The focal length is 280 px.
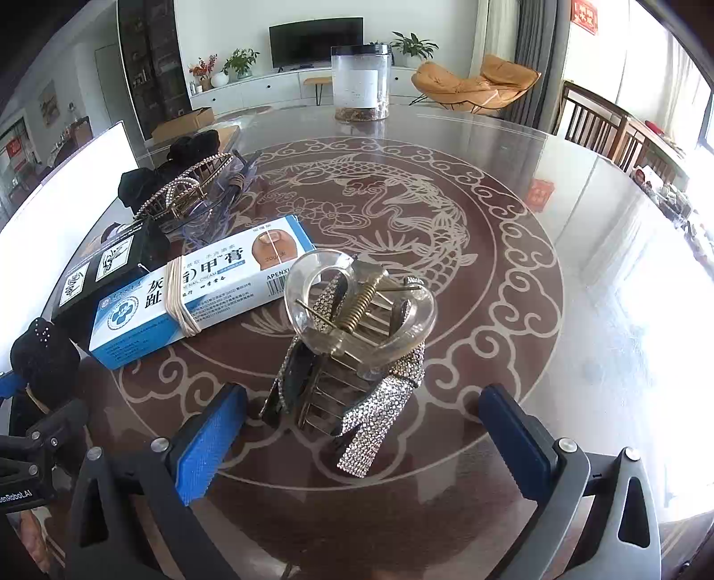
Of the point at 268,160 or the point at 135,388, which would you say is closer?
the point at 135,388

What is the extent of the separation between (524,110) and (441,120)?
2.185m

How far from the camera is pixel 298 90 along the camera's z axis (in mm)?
1870

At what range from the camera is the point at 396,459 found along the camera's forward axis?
0.095 meters

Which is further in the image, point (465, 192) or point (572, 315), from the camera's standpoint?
point (465, 192)

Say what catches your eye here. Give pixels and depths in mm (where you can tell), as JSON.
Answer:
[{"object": "clear jar", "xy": [361, 82]}, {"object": "round table", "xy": [580, 250], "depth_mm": 168}, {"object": "ointment box", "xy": [201, 294], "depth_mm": 110}, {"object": "rhinestone bow", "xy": [357, 348], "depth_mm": 90}, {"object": "beaded clip", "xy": [187, 192], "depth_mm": 147}]

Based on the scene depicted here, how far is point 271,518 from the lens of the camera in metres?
0.079

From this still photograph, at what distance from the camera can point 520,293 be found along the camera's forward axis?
14.1 cm

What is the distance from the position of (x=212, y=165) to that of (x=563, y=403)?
290 millimetres

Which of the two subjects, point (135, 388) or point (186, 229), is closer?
point (135, 388)

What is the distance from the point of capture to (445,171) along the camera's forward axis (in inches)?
8.80

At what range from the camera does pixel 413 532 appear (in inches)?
3.00

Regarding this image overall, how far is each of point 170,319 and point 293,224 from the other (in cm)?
8.1

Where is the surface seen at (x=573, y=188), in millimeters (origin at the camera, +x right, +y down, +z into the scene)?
(256, -143, 236)

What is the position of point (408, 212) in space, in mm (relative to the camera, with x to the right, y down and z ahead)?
(33, -66, 183)

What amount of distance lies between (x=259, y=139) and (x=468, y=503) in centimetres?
39.6

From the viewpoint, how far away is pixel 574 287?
0.145 metres

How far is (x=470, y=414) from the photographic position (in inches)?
4.09
